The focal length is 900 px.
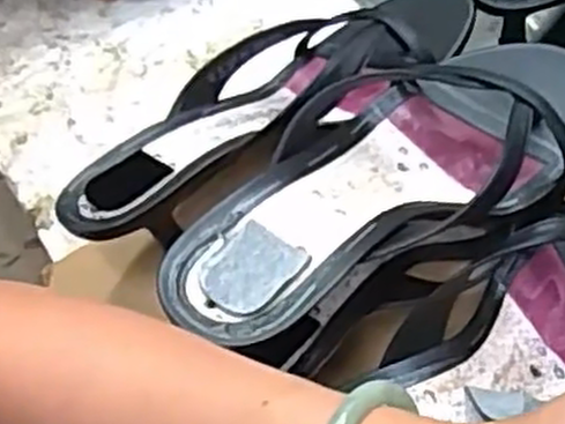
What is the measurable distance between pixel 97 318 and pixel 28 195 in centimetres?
23.5

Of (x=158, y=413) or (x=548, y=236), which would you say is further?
(x=548, y=236)

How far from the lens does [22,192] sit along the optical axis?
52.6 cm

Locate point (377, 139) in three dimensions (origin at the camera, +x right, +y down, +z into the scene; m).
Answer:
(0.045, -0.034, 0.421)

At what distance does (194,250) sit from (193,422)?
0.09 meters

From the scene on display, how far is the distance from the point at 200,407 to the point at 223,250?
91mm

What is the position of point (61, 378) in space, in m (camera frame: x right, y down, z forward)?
(-0.066, 0.050, 0.286)

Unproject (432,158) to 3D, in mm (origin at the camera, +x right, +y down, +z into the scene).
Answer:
(71, -25, 422)

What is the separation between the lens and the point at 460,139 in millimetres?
424

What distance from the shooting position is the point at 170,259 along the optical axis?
339mm

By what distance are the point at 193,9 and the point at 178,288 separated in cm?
28.7

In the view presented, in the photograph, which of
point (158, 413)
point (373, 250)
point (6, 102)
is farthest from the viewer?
point (6, 102)

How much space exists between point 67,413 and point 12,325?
43 millimetres

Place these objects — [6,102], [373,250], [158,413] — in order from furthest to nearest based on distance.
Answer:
[6,102] → [373,250] → [158,413]

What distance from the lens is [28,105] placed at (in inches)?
21.96

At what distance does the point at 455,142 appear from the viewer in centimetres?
42.4

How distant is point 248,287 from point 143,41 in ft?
0.89

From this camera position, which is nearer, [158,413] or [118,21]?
[158,413]

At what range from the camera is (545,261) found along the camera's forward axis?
0.42m

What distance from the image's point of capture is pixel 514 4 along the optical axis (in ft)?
1.60

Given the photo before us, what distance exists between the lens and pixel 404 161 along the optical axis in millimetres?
418

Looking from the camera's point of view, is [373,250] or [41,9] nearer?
[373,250]

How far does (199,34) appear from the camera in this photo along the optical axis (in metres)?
0.57
